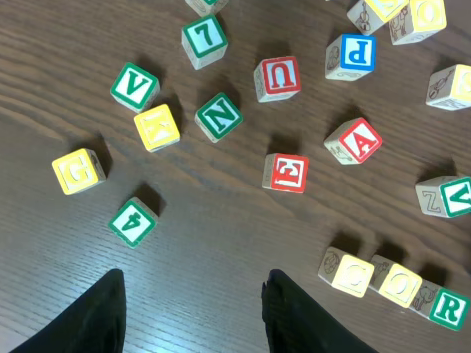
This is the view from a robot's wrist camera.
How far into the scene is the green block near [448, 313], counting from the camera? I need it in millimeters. roughly 276 millimeters
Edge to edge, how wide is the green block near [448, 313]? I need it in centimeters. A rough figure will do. roughly 3 centimeters
